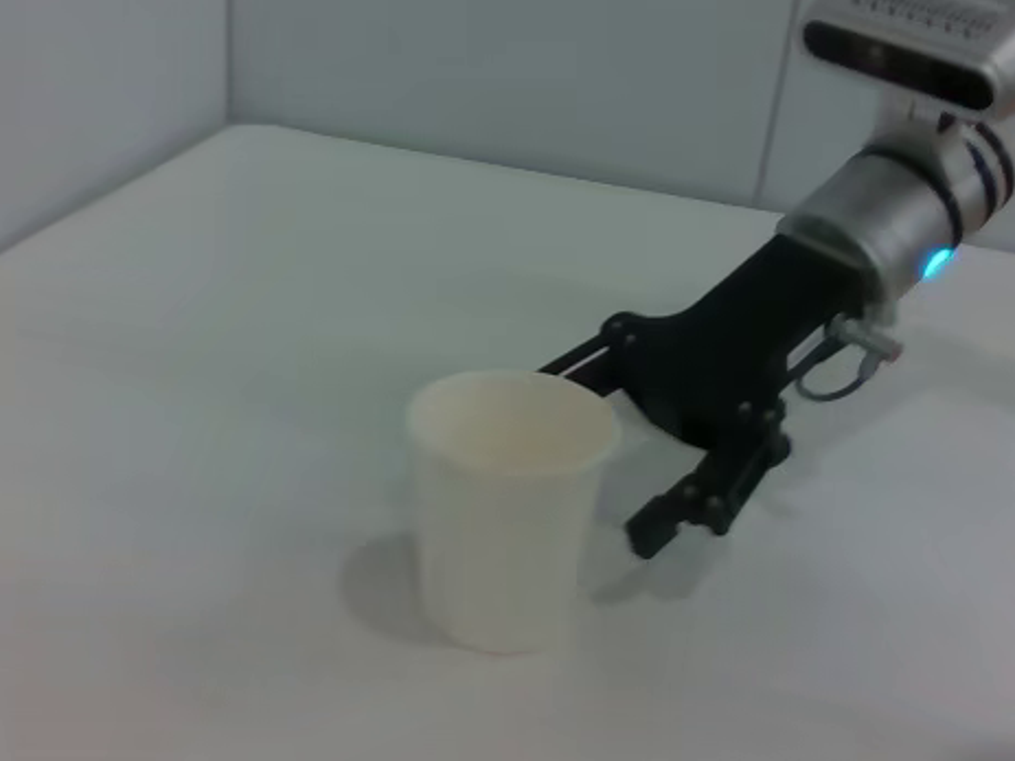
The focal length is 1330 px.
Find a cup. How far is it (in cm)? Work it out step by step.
Location: (511, 446)
Opposite edges: (514, 371), (514, 652)
Size in the image = 652 - 371 = 281 px
True size: about 9.9 cm
Distance from the camera = focal length * true size / size in the image = 1330 * 9.9 / 281 = 46.9 cm
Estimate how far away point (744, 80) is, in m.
0.88
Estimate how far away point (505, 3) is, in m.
0.91
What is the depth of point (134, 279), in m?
0.73
